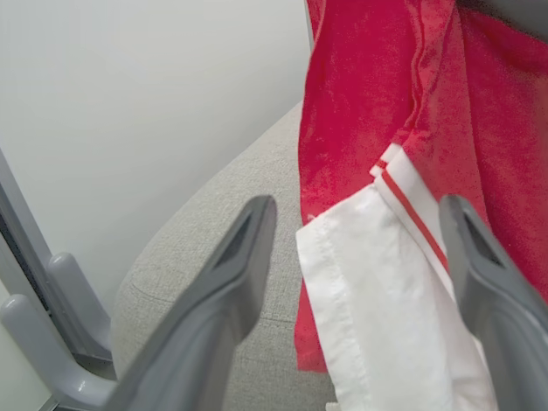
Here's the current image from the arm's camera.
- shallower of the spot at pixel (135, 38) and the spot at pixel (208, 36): The spot at pixel (135, 38)
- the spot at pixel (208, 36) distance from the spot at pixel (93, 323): 586 millimeters
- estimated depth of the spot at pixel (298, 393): 330 millimeters
